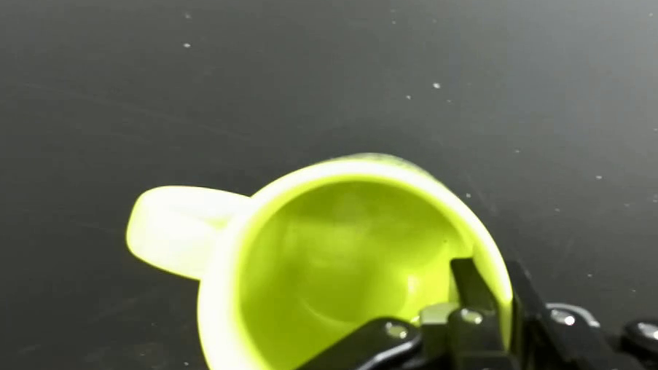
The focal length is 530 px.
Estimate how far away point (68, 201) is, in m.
0.28
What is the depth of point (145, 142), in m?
0.27
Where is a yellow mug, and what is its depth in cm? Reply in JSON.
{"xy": [314, 256], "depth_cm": 20.2}
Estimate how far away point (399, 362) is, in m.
0.11
